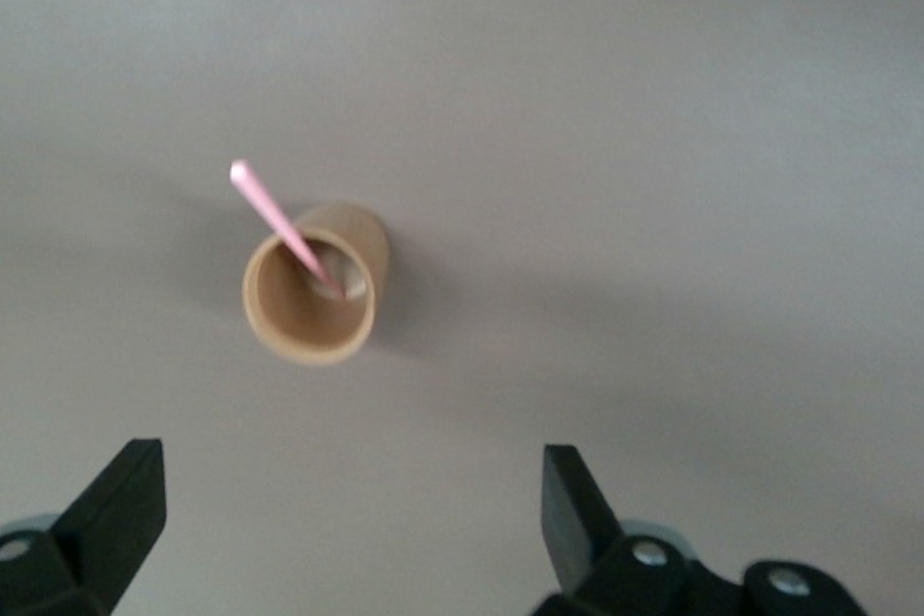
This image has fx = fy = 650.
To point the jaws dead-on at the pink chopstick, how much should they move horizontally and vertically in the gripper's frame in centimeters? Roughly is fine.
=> Translate 6 cm left and 6 cm up.
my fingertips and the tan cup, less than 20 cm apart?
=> no
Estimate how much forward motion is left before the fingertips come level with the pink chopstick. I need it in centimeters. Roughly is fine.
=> About 17 cm.
